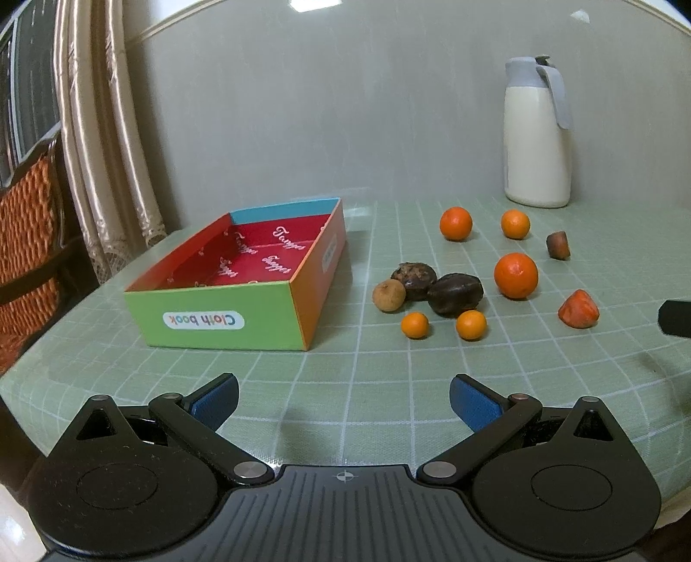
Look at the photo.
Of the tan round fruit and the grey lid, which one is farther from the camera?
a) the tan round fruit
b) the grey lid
b
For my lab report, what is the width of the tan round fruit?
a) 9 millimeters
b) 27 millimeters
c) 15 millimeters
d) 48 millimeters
b
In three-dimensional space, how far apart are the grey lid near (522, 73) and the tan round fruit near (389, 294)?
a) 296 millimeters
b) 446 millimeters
b
